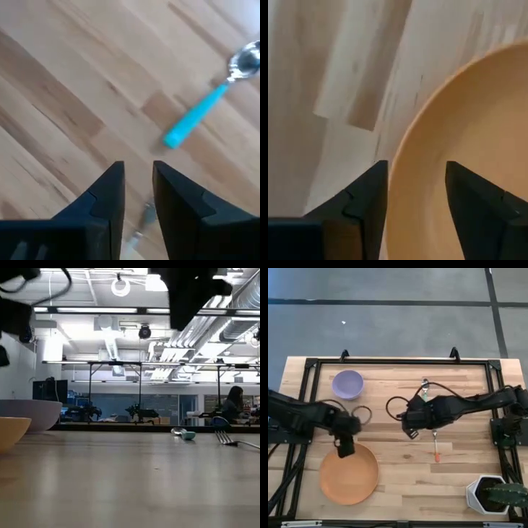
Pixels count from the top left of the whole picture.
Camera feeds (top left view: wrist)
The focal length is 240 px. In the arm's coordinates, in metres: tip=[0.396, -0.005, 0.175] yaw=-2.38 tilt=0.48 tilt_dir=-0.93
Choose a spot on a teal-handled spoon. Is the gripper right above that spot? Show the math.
Teal-handled spoon: at (201, 108)
Spot straight below the gripper: (117, 162)
Offset right in the image ~ 0.109 m
Offset up in the image ~ 0.070 m
Image right, in the arm's axes = (cos(yaw), sin(yaw)) = (cos(-2.38), sin(-2.38)) = (-0.724, -0.690)
Image up, in the arm's axes = (-sin(yaw), cos(yaw)) = (0.690, -0.724)
Move = offset right * image right + offset up * image up = 0.109 * (-0.724, -0.690) + 0.070 * (0.690, -0.724) = (-0.031, -0.126) m
New position = tip + move = (0.396, -0.005) + (-0.031, -0.126) = (0.365, -0.131) m
Distance to move = sqrt((-0.031)**2 + (-0.126)**2) = 0.130 m
Lined up (within 0.02 m)? 0.130 >= 0.02, so no
